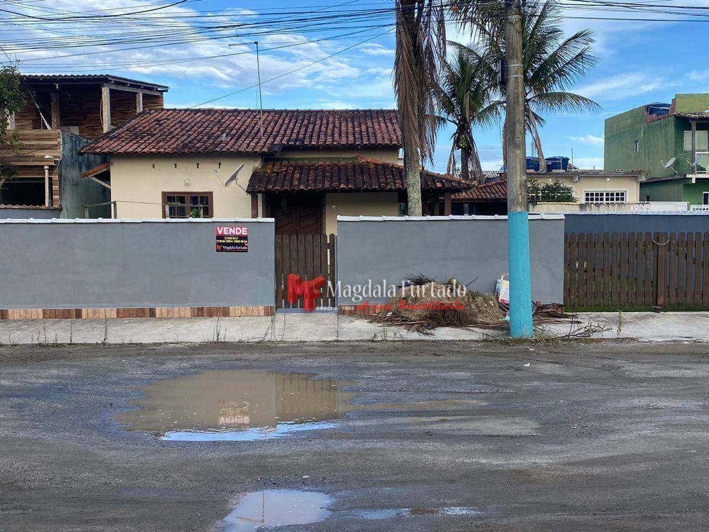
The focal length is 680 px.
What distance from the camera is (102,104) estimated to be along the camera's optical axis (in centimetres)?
2598

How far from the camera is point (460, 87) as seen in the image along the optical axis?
99.2 ft

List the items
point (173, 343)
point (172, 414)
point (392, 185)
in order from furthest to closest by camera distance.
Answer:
point (392, 185) → point (173, 343) → point (172, 414)

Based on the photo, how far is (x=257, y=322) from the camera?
1322cm

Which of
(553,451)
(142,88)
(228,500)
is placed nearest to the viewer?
(228,500)

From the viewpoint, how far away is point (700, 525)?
14.8ft

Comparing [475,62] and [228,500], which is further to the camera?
[475,62]

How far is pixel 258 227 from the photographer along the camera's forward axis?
13.7 metres

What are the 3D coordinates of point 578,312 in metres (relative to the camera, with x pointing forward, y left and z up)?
(13.87, -4.55, -0.94)

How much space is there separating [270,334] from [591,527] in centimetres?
836

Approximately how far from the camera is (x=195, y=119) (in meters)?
23.5

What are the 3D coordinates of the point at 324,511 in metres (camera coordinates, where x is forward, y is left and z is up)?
(4.76, 0.21, -1.71)

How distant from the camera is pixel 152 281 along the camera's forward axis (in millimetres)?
13707

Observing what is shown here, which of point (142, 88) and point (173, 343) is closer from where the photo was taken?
point (173, 343)

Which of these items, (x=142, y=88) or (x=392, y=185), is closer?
(x=392, y=185)

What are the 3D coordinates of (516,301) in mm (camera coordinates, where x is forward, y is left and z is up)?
(11722, -2771, -603)

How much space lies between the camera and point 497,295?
529 inches

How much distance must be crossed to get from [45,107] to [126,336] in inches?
739

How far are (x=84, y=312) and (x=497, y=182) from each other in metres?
24.3

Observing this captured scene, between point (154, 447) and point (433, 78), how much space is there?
1239 centimetres

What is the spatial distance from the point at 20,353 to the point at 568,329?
9.33m

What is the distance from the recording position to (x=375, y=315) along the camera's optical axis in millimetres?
13534

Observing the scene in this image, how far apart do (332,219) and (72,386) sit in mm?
11980
